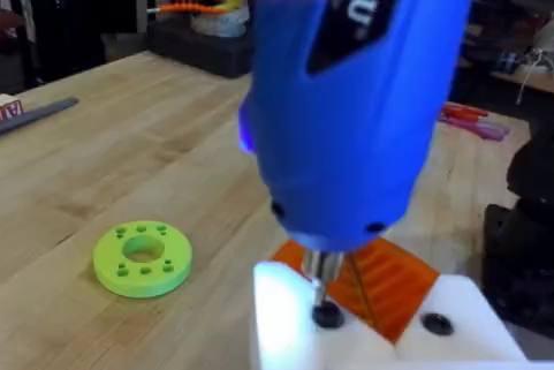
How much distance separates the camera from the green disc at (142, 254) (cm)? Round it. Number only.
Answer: 40
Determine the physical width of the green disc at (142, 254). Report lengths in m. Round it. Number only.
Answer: 0.09
